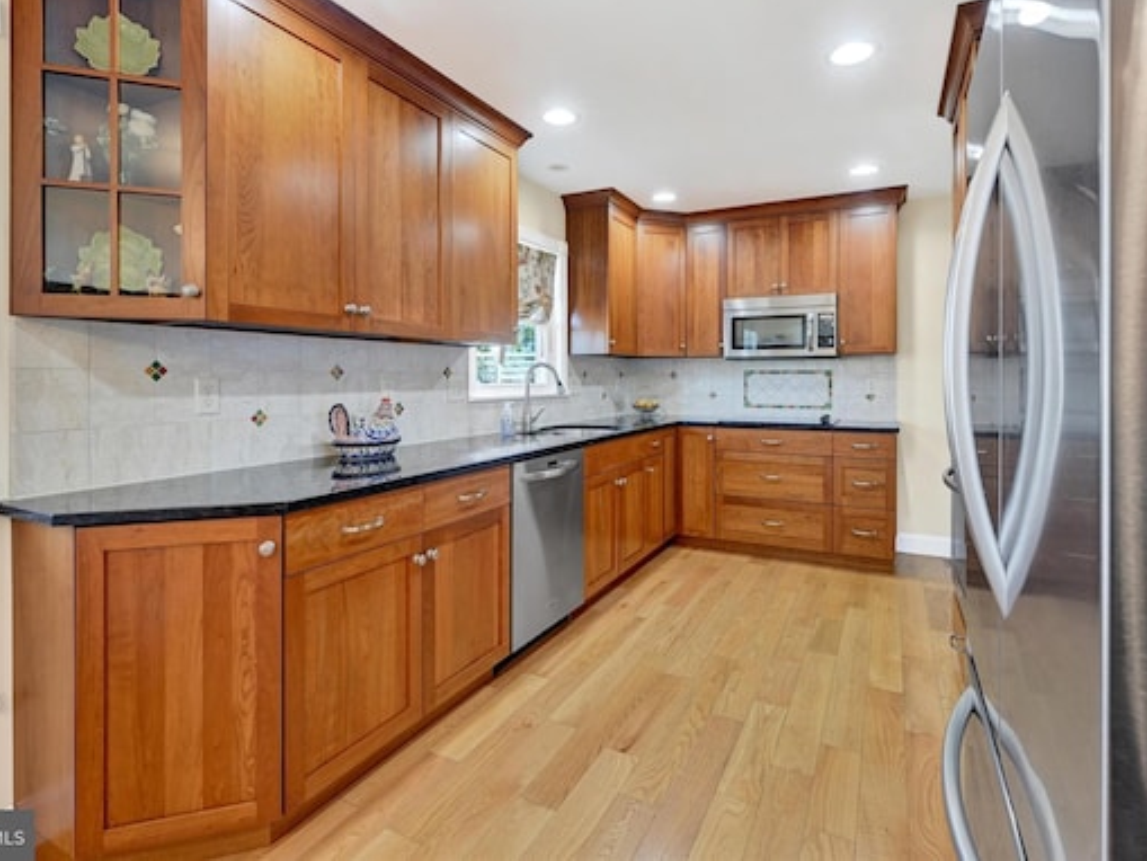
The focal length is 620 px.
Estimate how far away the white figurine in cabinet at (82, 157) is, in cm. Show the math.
Opposite edges: (82, 134), (77, 182)
Physical size ≈ 13.0 cm
Size in the image = √((82 - 77)² + (182 - 134)²) = 48 px
Distance = focal length × physical size / size in the image = 620 × 13.0 / 48 = 167.9 cm
